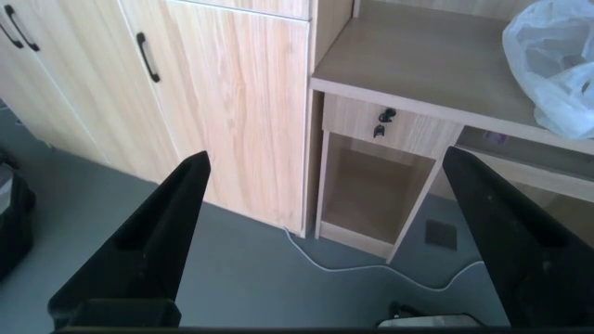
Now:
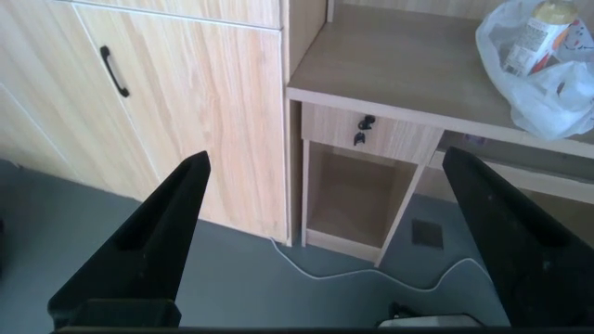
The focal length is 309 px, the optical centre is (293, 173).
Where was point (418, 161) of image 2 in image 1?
[436, 157]
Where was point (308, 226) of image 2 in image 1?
[323, 219]
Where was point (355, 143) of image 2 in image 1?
[375, 135]
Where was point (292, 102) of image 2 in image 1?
[315, 92]
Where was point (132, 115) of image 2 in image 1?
[161, 101]
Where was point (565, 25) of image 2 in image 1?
out of view
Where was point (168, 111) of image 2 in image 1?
[195, 98]
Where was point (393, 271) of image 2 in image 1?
[404, 268]
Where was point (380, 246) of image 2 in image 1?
[392, 242]
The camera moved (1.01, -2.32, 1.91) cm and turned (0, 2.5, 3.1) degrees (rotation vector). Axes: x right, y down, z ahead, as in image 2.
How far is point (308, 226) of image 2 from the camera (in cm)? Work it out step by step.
In image 1: (323, 219)
Lens distortion: small
Without the rotation = (323, 219) rotated by (0, -2.5, -3.1) degrees = (312, 218)
Parallax in y = 218 − 226 = -8 px, too small to triangulate
Depth by eye ≈ 92.0 cm
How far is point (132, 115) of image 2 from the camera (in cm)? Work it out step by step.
In image 1: (161, 101)
Lens distortion: small
Without the rotation = (161, 101) rotated by (0, -2.5, -3.1) degrees = (141, 107)
Parallax in x = 141 − 132 = 9 px, too small to triangulate
Depth by eye ≈ 71.5 cm
